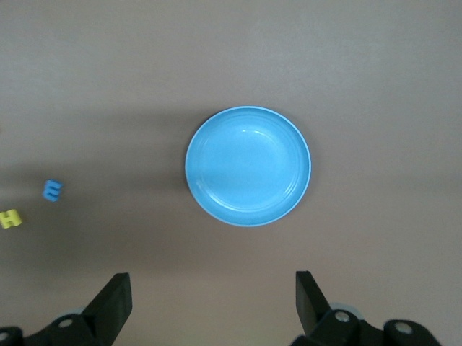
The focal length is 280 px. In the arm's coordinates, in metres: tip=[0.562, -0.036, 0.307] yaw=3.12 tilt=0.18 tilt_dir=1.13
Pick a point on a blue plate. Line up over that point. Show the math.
Blue plate: pixel (247, 165)
Going straight down, the gripper lands at: (237, 159)
Gap right in the picture ≈ 0.016 m
Gap up in the picture ≈ -0.011 m
Picture right, in the arm's axes = (cos(yaw), sin(yaw)) = (cos(3.12), sin(3.12)) = (-1.000, 0.022)
Picture up, in the arm's axes = (-sin(yaw), cos(yaw)) = (-0.022, -1.000)
Move = gap right * picture right + gap up * picture up = 0.016 * (-1.000, 0.022) + (-0.011) * (-0.022, -1.000) = (-0.016, 0.011) m
New position = tip + move = (0.562, -0.036) + (-0.016, 0.011) = (0.546, -0.025) m
Length of the move = sqrt((-0.016)^2 + 0.011^2) = 0.019 m
Lined up already (within 0.02 m)? 0.019 < 0.02, so yes
